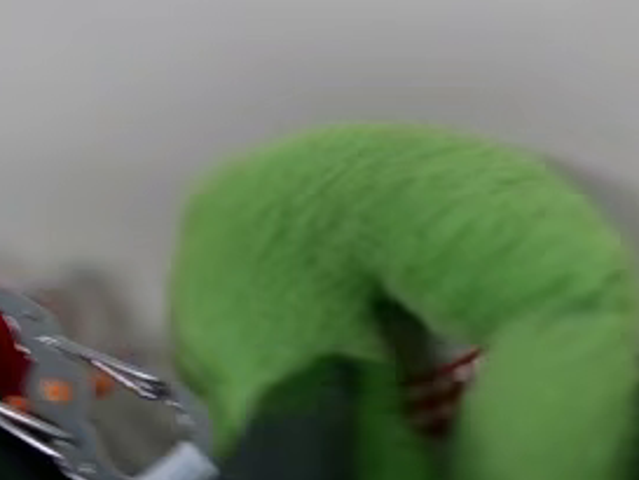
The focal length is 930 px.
Question: Give me the depth of the point at x=347, y=136. Report lengths in centimeters. Just the number.
Answer: 10.1

Question: How far into the scene is the point at x=19, y=254, counting from the camera (centimeters)? Just the number.
Answer: 12.8

Question: The point at x=333, y=272 — depth (centimeters)? Just the number.
Answer: 9.5

